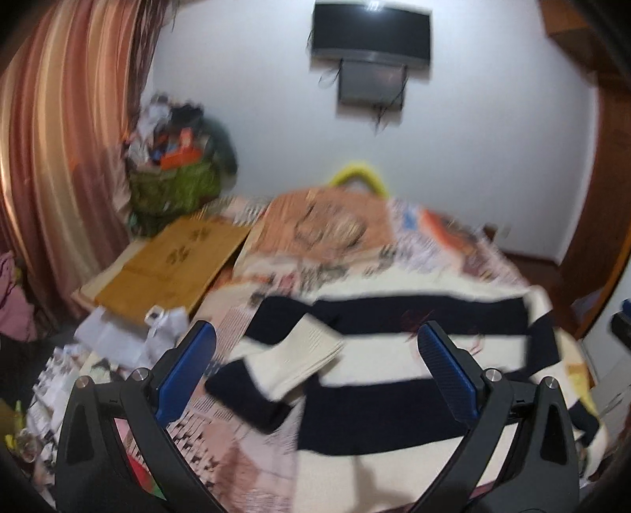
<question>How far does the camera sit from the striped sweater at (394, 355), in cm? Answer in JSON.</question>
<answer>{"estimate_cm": 29.6}</answer>
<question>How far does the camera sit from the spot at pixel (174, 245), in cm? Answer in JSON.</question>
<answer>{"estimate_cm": 68.0}</answer>
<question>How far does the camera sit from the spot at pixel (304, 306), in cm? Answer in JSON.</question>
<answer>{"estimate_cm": 35.6}</answer>
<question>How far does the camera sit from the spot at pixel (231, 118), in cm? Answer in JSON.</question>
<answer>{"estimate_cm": 139.8}</answer>
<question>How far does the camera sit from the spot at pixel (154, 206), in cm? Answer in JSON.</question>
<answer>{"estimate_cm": 132.8}</answer>
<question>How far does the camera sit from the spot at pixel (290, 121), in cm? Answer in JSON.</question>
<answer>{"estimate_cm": 137.6}</answer>
